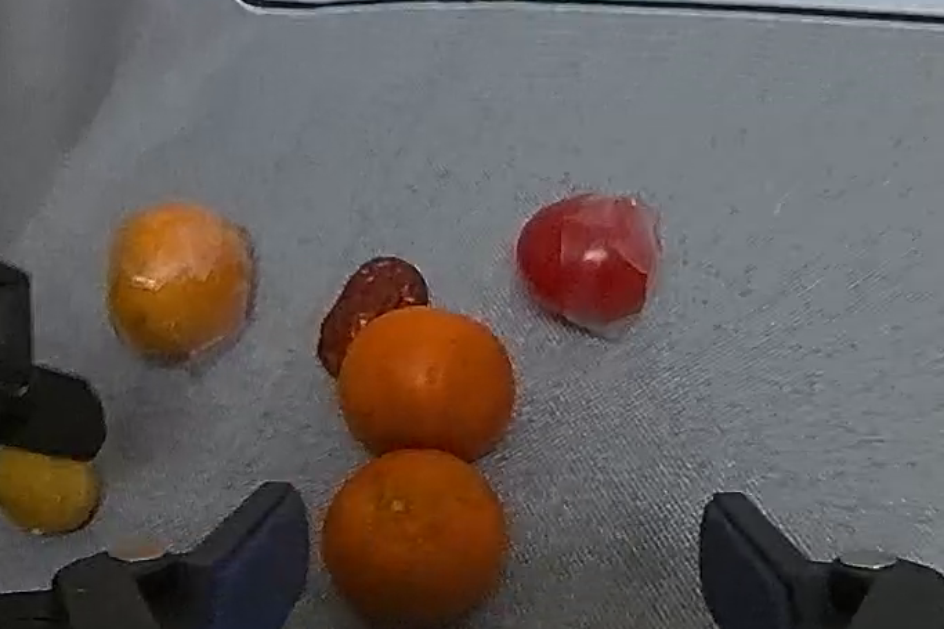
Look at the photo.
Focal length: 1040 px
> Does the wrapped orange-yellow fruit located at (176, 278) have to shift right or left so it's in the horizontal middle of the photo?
Right
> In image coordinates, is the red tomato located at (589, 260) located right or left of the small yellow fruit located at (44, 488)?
Right
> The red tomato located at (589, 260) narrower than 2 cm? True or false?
False
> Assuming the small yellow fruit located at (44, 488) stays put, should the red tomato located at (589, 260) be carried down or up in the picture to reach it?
Down
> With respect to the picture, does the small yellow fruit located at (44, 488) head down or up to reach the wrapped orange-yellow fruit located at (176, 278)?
Up
